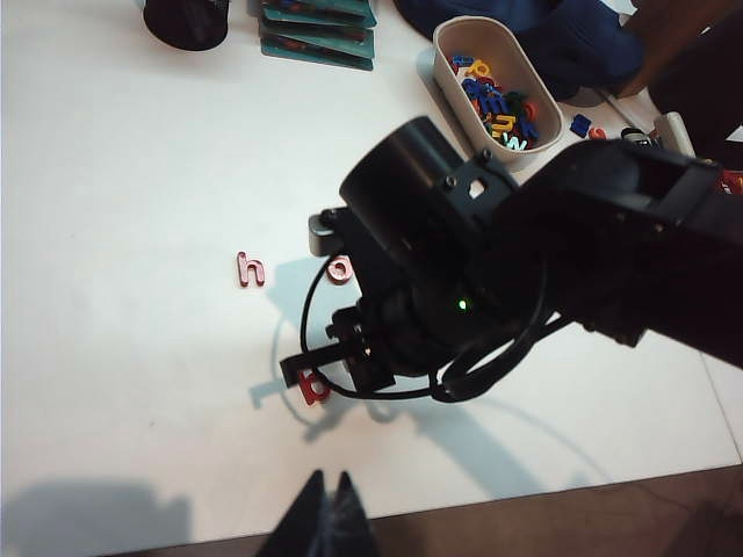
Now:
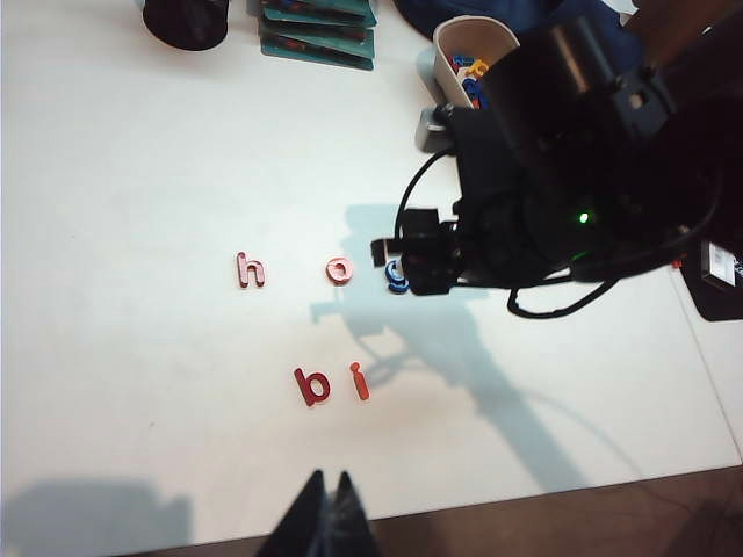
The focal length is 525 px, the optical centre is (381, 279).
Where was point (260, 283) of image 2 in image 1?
[260, 282]
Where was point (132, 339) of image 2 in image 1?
[133, 338]
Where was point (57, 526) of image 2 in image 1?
[57, 524]
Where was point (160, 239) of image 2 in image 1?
[161, 239]
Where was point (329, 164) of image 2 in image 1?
[329, 164]
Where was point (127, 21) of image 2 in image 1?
[127, 21]
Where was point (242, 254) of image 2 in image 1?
[242, 254]
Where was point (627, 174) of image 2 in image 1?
moved
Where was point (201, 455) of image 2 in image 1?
[201, 454]
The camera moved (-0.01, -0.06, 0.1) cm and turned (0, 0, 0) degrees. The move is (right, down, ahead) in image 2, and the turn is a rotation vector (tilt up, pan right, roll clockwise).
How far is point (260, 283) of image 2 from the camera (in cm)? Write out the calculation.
In image 1: (260, 282)
Lens distortion: small
With the camera's turn undone = (260, 282) rotated by (0, 0, 0) degrees = (260, 282)
Disparity in y = 282 - 283 = -1 px, too small to triangulate
Estimated depth: about 46.1 cm
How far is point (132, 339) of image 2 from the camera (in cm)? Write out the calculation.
In image 1: (133, 338)
Lens distortion: small
With the camera's turn undone = (133, 338) rotated by (0, 0, 0) degrees = (133, 338)
Disparity in x = 133 - 132 = 1 px, too small to triangulate
Estimated depth: about 40.8 cm
